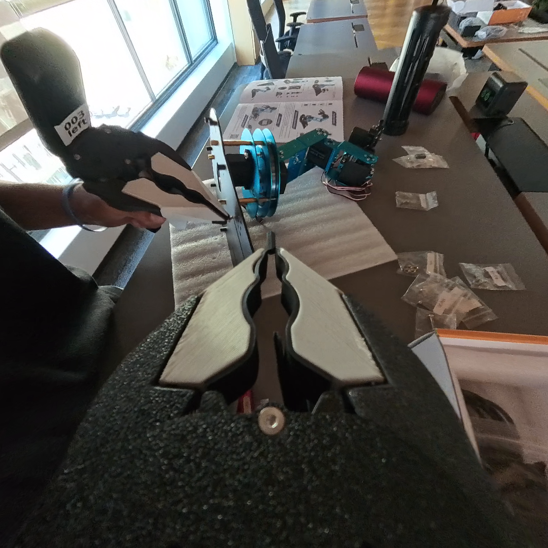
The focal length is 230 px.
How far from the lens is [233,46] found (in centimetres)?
389.4

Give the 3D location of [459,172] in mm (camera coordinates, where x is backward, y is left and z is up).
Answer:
(-416, -335, 184)

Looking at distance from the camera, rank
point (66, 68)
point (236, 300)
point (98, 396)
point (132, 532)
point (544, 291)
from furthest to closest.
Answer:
point (544, 291), point (66, 68), point (236, 300), point (98, 396), point (132, 532)

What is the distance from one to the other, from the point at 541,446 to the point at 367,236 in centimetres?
26.3

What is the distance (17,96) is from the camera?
4.024 ft

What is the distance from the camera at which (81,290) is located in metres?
0.307

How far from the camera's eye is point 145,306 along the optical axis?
0.313 m

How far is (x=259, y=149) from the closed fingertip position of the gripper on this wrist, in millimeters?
207

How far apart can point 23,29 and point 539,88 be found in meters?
2.761

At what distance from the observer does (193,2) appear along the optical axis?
3.200 meters

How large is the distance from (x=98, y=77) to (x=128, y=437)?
2890 millimetres

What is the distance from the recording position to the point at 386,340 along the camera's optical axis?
75 mm

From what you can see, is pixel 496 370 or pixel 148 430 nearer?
pixel 148 430

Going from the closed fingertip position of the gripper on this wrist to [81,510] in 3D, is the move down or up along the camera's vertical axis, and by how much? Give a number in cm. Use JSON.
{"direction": "down", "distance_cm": 5.6}

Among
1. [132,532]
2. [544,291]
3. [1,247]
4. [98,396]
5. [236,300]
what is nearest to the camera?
[132,532]

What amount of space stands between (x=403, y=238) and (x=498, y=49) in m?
2.362

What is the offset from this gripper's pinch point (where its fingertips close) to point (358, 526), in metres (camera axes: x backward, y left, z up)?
(0.114, -0.015, -0.057)

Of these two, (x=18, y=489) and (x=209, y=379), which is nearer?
(x=209, y=379)

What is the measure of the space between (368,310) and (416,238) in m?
0.147

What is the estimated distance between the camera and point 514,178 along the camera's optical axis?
39.6cm

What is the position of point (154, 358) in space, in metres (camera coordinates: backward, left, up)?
(-0.070, 0.036, -0.026)

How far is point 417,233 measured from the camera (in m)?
0.347

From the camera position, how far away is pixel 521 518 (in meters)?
0.154

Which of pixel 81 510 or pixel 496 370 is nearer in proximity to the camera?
pixel 81 510

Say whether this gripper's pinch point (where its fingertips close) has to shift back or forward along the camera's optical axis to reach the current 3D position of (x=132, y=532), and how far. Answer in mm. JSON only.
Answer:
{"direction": "back", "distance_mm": 115}

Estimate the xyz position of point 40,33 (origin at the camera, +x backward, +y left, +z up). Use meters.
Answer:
(-0.156, 0.158, 0.163)

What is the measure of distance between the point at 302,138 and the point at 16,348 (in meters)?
0.427
